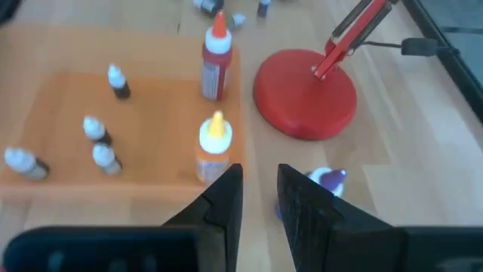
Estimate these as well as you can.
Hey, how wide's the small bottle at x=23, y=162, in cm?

2.1 centimeters

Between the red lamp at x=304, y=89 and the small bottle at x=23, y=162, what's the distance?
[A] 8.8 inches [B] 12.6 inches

[B] 12.6 inches

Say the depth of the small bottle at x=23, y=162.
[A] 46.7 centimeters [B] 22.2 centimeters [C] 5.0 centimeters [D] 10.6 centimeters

[B] 22.2 centimeters

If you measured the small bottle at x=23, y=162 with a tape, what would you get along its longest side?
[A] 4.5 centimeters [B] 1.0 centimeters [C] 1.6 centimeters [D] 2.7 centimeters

[A] 4.5 centimeters

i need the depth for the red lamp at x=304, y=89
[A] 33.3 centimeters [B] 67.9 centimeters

[A] 33.3 centimeters

